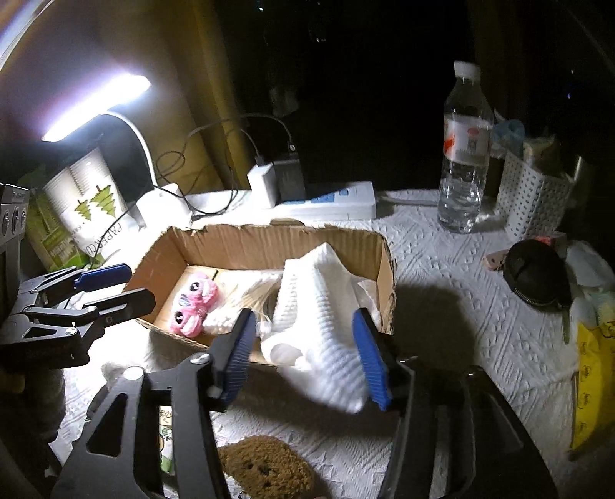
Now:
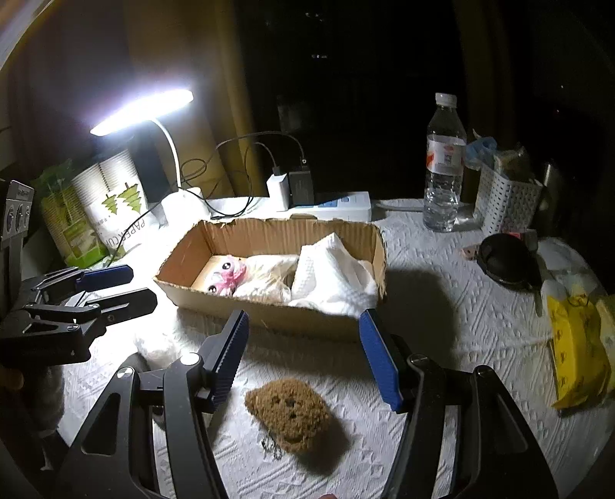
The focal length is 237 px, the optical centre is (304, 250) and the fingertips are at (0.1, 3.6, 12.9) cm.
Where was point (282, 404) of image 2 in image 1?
[255, 470]
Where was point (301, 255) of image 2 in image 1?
[284, 271]
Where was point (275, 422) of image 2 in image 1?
[247, 487]
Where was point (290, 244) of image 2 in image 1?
[273, 256]
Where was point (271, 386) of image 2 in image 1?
[243, 447]
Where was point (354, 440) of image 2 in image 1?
out of view
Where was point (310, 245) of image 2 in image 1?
[296, 259]
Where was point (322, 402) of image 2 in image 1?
[304, 469]
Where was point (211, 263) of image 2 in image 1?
[185, 276]
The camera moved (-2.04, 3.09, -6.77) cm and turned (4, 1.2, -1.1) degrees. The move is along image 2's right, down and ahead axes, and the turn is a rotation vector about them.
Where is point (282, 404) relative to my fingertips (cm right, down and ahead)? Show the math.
In image 1: (255, 470)
Lens distortion: too large to triangulate
Depth ~ 16.0 cm
Right of the camera ~ -1.8 cm
Down from the camera ~ 12.3 cm
From the fingertips = (right, down, depth) - fingertips = (-1.8, 12.3, 16.0) - (0.1, 3.6, 12.9) = (-1.9, 8.7, 3.1) cm
If I closed now, would that point be between the fingertips? no
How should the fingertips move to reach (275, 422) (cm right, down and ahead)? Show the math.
In image 1: (247, 487)
Lens distortion: too large to triangulate
Depth ~ 15.1 cm
Right of the camera ~ -2.4 cm
Down from the camera ~ 13.7 cm
From the fingertips = (right, down, depth) - fingertips = (-2.4, 13.7, 15.1) - (0.1, 3.6, 12.9) = (-2.5, 10.1, 2.2) cm
If I closed now, would that point be between the fingertips? no
